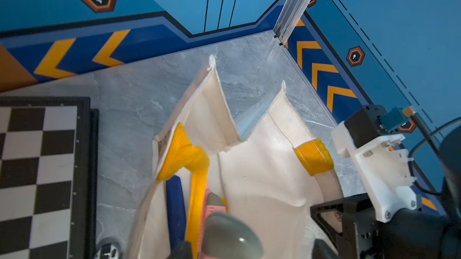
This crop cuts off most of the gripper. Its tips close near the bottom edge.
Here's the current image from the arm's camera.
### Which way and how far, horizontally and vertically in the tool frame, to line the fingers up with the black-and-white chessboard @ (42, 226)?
Left: 25.8 cm; down: 9.6 cm.

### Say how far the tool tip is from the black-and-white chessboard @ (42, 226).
Approx. 29.3 cm.

